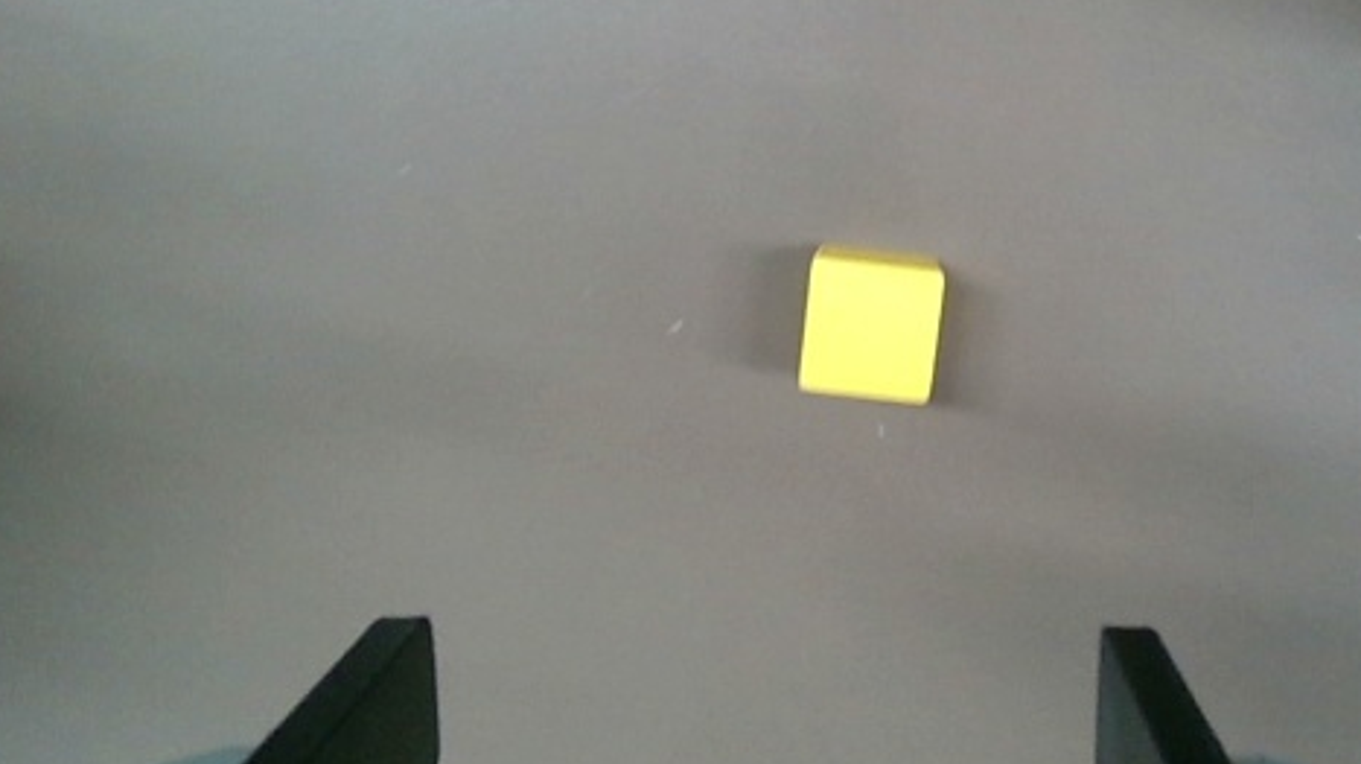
Q: The yellow block less wide than 30 mm? Return a boolean.
A: false
Q: Tell me the distance from the viewpoint to the yellow block. (in millimeters) Digits only.
A: 424
